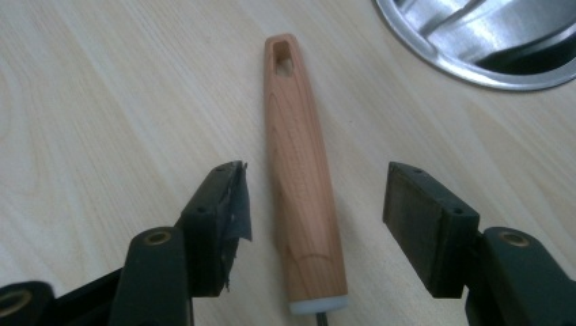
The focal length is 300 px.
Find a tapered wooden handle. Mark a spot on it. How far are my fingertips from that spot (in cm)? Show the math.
Where the fingertips would meet: at (310, 180), depth ≈ 11.2 cm
Tapered wooden handle: at (299, 184), depth ≈ 11.4 cm
Forward = object depth − fingertip depth = 11.4 − 11.2 = 0.2 cm
Right of the fingertips ≈ -0.4 cm
Down from the fingertips ≈ 0.2 cm
Straight-line distance = √(forward² + right² + down²) = √(0.2² + (-0.4)² + 0.2²) = 0.5 cm
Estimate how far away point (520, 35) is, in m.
0.166
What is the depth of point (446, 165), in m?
0.143
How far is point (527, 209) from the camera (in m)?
0.141
